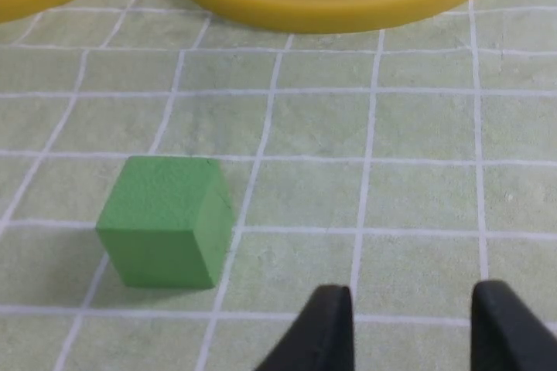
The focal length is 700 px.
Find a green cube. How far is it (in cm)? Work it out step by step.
Position in the image: (165, 219)
Edges: (98, 220), (233, 224)
Size in pixels = sqrt((233 - 98)^2 + (224 - 220)^2) = 135 px
Real size ≈ 5.1 cm
Depth = focal length * real size / size in pixels = 700 * 5.1 / 135 = 26.4 cm
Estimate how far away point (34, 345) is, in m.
0.25
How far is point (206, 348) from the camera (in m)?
0.24
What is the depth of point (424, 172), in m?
0.30
